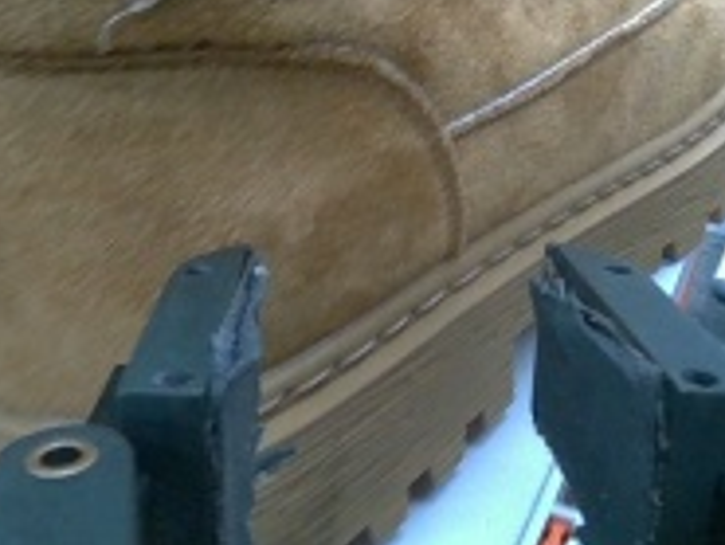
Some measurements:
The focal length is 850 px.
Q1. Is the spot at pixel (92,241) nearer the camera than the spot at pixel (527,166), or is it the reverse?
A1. spot at pixel (92,241)

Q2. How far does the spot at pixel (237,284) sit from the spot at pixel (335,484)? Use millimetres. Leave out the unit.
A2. 63

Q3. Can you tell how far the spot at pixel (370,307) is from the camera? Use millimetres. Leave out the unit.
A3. 158

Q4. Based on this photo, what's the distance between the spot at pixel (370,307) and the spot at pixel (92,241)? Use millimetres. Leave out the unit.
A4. 51

